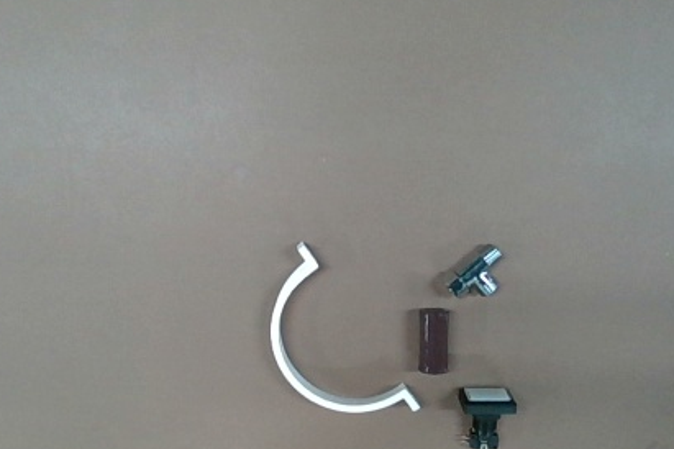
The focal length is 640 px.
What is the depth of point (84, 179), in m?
0.630
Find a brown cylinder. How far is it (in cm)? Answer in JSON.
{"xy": [433, 322], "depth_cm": 61.2}
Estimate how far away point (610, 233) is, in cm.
61.0
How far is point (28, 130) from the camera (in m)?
0.624
